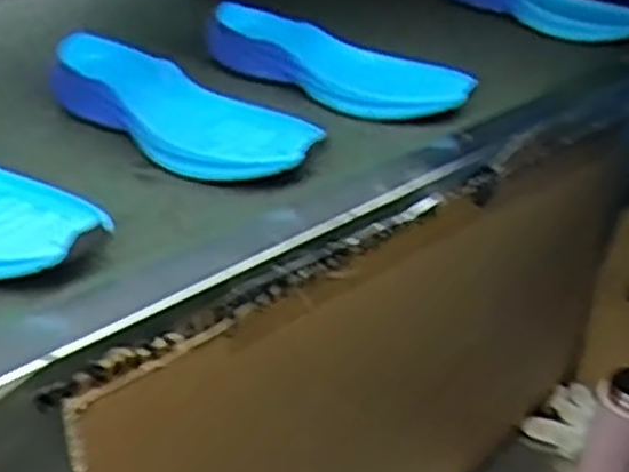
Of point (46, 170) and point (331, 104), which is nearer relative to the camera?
point (46, 170)

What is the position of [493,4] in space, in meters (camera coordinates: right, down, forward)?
(0.221, -0.287, 1.093)

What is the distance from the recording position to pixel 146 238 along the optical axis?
0.585 metres

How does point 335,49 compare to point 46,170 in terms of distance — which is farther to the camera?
point 335,49

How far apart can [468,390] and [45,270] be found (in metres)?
0.618

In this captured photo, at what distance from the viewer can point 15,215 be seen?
56.4 centimetres

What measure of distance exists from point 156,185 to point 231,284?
0.137 metres

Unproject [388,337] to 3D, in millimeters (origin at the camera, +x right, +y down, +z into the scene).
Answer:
(72, 99, 853)

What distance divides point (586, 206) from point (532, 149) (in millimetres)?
191

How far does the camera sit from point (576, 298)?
1.064 m

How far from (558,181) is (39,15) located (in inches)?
23.09

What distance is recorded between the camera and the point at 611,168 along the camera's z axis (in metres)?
0.950

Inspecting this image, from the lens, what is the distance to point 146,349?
51.4cm

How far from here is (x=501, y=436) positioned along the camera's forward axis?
41.96 inches

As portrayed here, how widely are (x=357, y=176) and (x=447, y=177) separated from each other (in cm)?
9.4

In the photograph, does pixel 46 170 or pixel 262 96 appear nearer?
pixel 46 170

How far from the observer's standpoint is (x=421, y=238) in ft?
2.283

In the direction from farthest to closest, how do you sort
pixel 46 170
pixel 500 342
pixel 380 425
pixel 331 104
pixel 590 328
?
pixel 590 328 → pixel 500 342 → pixel 380 425 → pixel 331 104 → pixel 46 170

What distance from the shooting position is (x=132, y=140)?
70.0 centimetres

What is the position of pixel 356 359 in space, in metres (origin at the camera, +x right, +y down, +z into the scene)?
(0.040, 0.118, 0.838)

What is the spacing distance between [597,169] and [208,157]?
46.0 cm

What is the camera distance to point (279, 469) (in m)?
0.847

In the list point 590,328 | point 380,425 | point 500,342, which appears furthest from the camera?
point 590,328
